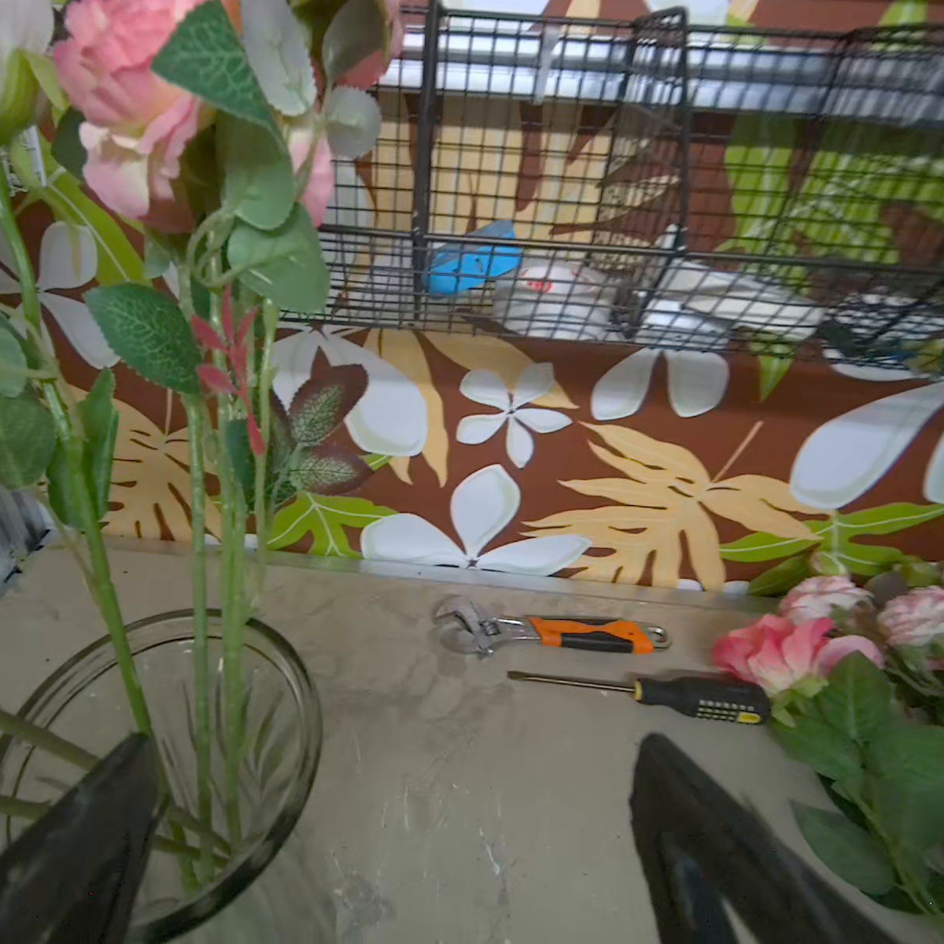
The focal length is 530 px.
**Question:** How far from the camera would you say the screwdriver seen at (706, 696) is? Tell me briefly.
**Answer:** Its depth is about 0.396 m.

**Question:** How far do the fingertips need to slide left or right to match up with the screwdriver seen at (706, 696)? Tell me briefly.
**Answer:** I'd say 0.233 m to the right.

